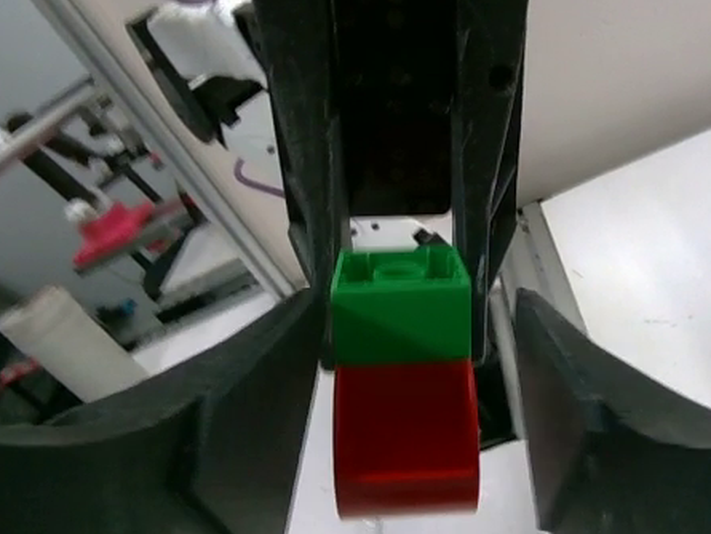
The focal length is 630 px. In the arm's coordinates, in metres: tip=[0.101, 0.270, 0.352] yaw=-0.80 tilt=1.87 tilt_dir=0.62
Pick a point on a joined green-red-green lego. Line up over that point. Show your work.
Joined green-red-green lego: pixel (400, 302)
Going straight down, the gripper lands: below the image
Offset right in the image ~ -0.001 m
Offset up in the image ~ -0.006 m, after correcting for the viewing angle (in raw pixels, the point is above the landing spot)
Image right, in the arm's axes = (cos(yaw), sin(yaw)) = (cos(-0.80), sin(-0.80)) = (0.697, -0.717)
Image up, in the arm's axes = (-sin(yaw), cos(yaw)) = (0.717, 0.697)
Move = offset right * image right + offset up * image up = -0.001 * (0.697, -0.717) + (-0.006) * (0.717, 0.697) = (-0.005, -0.003) m
Target = tip + move = (0.101, 0.270) + (-0.005, -0.003) = (0.096, 0.267) m
Distance to move = sqrt((-0.005)**2 + (-0.003)**2) = 0.006 m
Lined up already (within 0.02 m)? 0.006 < 0.02, so yes
